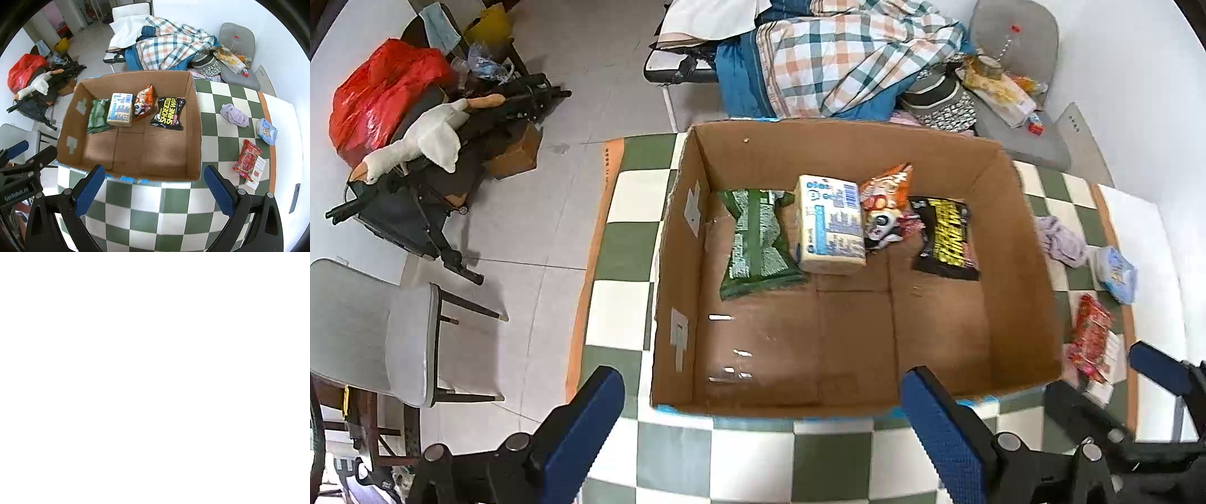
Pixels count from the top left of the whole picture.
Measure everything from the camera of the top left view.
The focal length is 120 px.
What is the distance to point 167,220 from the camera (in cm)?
26.9

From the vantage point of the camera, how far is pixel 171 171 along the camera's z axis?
0.985 ft

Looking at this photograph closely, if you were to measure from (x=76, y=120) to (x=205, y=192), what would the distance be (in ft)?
1.437

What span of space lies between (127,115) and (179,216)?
32.0 cm

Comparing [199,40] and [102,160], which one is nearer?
[102,160]

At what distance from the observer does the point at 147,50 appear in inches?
29.88

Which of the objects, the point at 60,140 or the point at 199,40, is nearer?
the point at 60,140

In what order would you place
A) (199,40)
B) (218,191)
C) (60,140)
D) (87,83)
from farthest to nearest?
(199,40) > (87,83) > (60,140) > (218,191)

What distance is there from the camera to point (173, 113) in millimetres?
322

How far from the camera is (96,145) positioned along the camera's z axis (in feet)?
1.131

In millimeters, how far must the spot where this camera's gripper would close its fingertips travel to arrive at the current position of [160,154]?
191

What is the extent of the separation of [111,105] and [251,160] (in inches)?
17.78

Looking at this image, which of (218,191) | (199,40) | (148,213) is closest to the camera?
(218,191)

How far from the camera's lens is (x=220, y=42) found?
28.31 inches

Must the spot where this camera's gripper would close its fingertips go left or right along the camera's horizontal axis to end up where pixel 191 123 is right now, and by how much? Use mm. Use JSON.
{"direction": "right", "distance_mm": 92}

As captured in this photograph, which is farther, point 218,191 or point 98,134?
point 98,134

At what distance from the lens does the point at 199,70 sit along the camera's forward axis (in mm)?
838

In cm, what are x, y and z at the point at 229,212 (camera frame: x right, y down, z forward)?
(5.1, 5.4, 5.4)

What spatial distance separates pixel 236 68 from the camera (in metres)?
0.693

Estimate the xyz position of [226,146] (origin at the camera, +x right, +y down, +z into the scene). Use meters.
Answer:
(0.220, 0.043, 0.315)

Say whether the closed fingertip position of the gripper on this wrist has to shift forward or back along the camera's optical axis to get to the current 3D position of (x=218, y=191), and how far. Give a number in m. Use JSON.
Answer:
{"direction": "back", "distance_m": 0.054}

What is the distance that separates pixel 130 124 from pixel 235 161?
33.8cm

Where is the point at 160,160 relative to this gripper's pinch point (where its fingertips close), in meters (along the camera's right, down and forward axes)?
(0.017, 0.039, 0.184)

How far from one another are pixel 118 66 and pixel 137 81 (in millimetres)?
1454

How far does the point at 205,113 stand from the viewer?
13.84 inches

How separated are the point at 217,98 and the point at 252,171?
0.270 metres

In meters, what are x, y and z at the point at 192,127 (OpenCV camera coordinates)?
(0.091, -0.011, 0.269)
